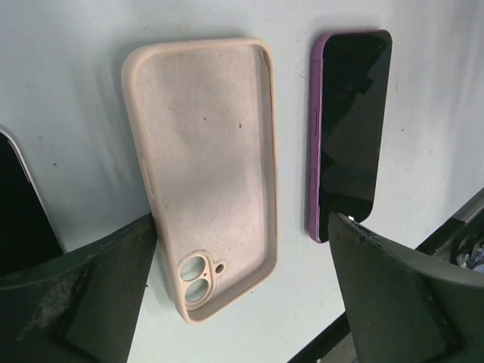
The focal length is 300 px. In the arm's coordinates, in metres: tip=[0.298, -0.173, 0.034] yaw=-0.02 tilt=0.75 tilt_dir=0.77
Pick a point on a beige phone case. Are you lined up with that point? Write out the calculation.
Beige phone case: pixel (199, 97)
Where the gripper would land, going straight down: (217, 201)
Error right in the image ≈ -0.008 m
Error up in the image ≈ 0.058 m
Image right, in the arm's axes = (cos(yaw), sin(yaw)) = (cos(-0.02), sin(-0.02)) = (1.000, -0.020)
Image up, in the arm's axes = (-sin(yaw), cos(yaw)) = (0.020, 1.000)
Move = error right × image right + error up × image up = -0.008 × (1.000, -0.020) + 0.058 × (0.020, 1.000) = (-0.007, 0.058) m
Goal = tip + move = (0.298, -0.173) + (-0.007, 0.058) = (0.291, -0.115) m
Distance to move = √((-0.007)² + 0.058²) = 0.058 m
Lined up (within 0.02 m)? 0.058 ≥ 0.02, so no
